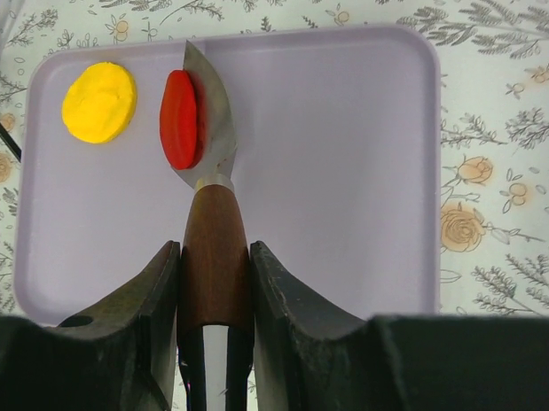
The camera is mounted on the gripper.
Operator: A gripper sweeps horizontally across the image from the left edge to the right edge. Which does it pass first, the metal scraper or the yellow wrapper at [99, 102]? Answer in JSON.
Robot: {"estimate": "the yellow wrapper"}
Operator: In a copy of this image mirrored top-to-bottom, is the yellow wrapper at [99, 102] to the left or right of the metal scraper? Answer in JSON.
Robot: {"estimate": "left"}
